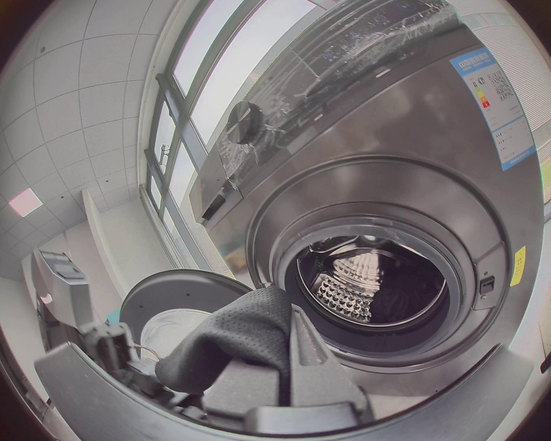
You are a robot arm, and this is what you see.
the surface at (x=380, y=206)–the surface at (x=280, y=160) distance:
0.128 m
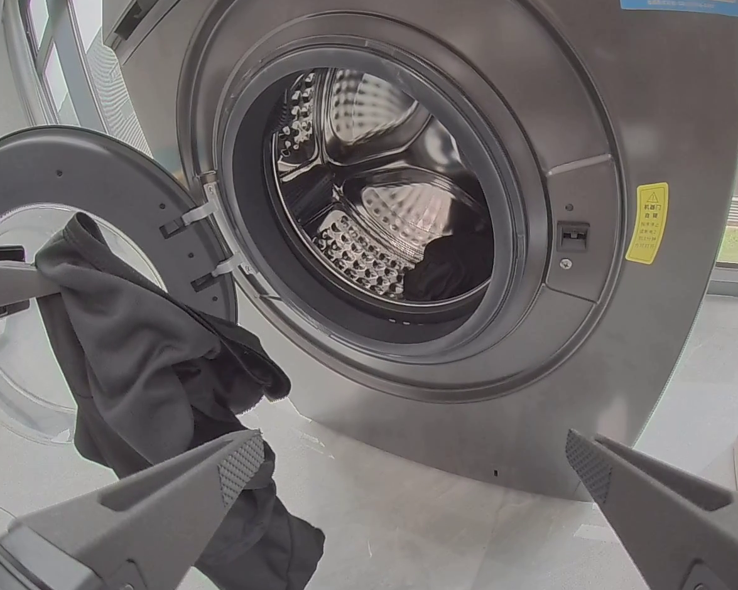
the surface at (x=201, y=19)–the surface at (x=362, y=239) distance:
0.466 m
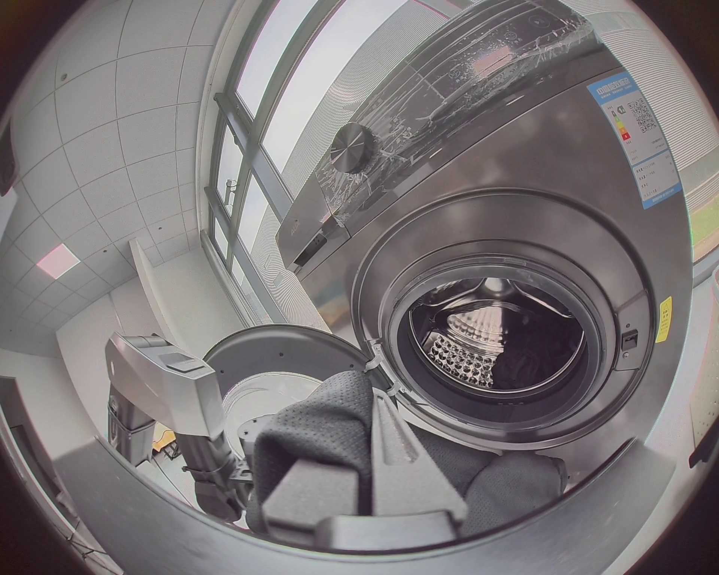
the surface at (x=380, y=175)–the surface at (x=375, y=112) distance:
0.073 m
